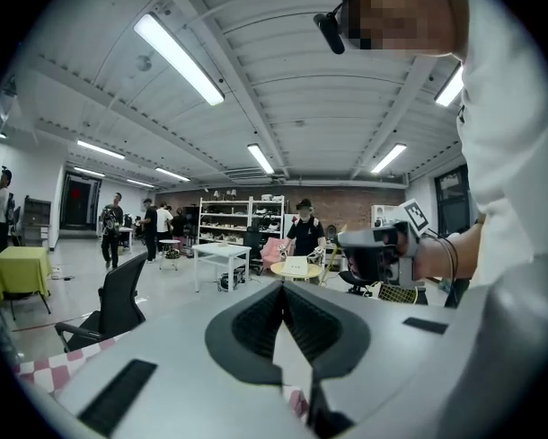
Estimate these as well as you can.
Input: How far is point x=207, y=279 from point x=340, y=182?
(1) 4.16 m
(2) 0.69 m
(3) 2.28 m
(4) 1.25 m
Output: (1) 4.16 m
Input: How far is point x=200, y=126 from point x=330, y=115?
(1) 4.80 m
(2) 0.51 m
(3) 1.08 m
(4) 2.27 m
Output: (4) 2.27 m
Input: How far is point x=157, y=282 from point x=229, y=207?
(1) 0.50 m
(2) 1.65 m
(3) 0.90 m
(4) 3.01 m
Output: (4) 3.01 m
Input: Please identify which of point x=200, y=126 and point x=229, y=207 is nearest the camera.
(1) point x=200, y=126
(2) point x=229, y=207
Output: (1) point x=200, y=126
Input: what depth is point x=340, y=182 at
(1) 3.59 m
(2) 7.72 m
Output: (1) 3.59 m
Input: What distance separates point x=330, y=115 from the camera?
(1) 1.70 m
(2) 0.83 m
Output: (1) 1.70 m
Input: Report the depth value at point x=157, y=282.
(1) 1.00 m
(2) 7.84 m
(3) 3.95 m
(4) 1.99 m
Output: (4) 1.99 m
